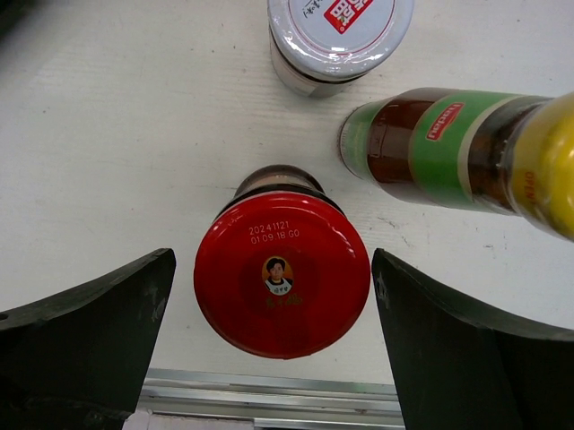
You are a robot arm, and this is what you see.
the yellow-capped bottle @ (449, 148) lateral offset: Right: 5.5 centimetres
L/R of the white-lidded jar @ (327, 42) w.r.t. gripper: Right
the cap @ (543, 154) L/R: Right
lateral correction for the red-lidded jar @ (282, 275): Right: 0.5 centimetres
